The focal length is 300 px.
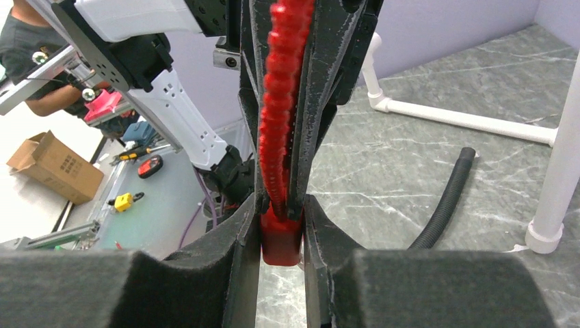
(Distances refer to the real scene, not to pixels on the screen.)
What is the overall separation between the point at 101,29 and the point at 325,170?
456 mm

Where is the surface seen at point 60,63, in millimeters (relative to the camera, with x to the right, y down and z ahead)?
(-653, -276, 815)

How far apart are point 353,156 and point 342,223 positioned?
6.46 inches

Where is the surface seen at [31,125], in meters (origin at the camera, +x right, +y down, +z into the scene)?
(-2.274, -0.321, 2.533)

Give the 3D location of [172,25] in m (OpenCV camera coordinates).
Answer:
(-0.116, -0.130, 0.279)

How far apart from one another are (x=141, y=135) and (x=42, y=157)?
1.90 m

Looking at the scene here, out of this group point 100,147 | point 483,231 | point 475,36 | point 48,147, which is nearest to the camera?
point 483,231

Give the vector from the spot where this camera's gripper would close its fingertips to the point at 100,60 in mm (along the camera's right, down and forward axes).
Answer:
(-244, -149, 226)

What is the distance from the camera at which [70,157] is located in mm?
2506

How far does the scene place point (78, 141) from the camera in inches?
114.52

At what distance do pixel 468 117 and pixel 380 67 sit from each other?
293 mm

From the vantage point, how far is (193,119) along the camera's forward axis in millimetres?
504

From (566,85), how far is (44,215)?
3220 millimetres

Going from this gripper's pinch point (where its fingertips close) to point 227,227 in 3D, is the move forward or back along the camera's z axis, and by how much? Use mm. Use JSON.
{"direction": "back", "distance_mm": 51}

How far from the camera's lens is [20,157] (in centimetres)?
228.9

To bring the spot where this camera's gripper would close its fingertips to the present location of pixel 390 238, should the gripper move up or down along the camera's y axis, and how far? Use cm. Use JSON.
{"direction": "down", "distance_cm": 10.7}

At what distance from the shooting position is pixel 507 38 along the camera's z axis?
0.69 metres

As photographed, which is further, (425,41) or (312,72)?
(425,41)

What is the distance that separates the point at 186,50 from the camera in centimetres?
74.0

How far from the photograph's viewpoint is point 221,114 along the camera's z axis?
894mm

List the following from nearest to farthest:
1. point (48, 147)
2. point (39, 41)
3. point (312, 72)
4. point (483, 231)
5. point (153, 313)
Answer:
point (153, 313)
point (312, 72)
point (483, 231)
point (39, 41)
point (48, 147)

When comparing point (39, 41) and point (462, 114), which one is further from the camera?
point (39, 41)

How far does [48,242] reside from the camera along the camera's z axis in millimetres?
841

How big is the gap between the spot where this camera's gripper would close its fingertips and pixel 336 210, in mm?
435

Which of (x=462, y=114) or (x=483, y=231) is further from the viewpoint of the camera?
(x=462, y=114)

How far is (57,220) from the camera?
8.181ft

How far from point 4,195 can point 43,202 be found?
260 millimetres
